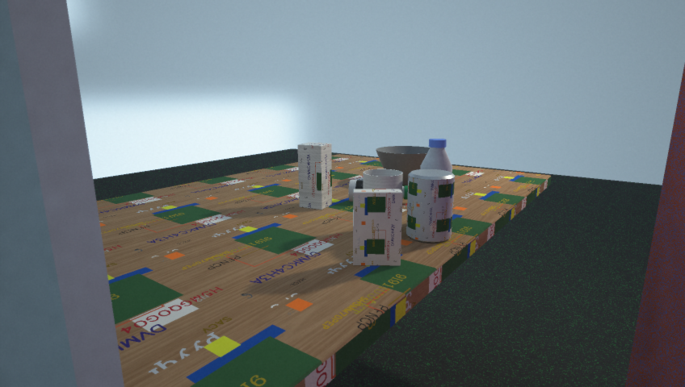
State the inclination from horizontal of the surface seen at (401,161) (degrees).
67
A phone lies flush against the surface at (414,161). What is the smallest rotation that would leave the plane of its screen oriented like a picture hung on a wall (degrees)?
23
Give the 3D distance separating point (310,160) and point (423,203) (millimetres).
287
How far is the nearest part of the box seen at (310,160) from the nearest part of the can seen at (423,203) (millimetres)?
214
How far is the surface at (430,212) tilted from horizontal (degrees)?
90
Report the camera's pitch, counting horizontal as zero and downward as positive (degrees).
14
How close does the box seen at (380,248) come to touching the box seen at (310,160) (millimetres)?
270
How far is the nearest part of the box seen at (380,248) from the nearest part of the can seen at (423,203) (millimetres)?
80
